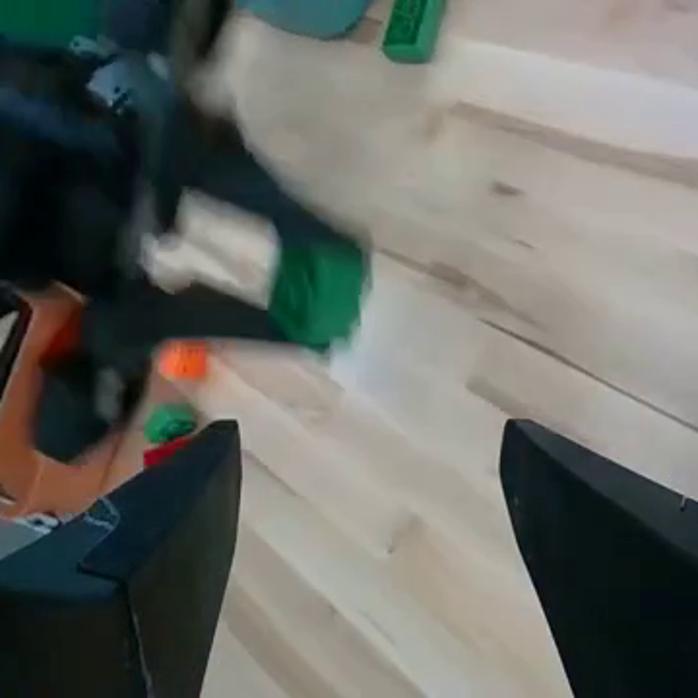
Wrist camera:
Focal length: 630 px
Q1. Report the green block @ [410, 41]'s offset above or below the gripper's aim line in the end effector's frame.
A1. 10.1 centimetres up

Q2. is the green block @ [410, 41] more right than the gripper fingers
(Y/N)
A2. Y

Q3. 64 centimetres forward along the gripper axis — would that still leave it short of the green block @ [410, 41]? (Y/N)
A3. N

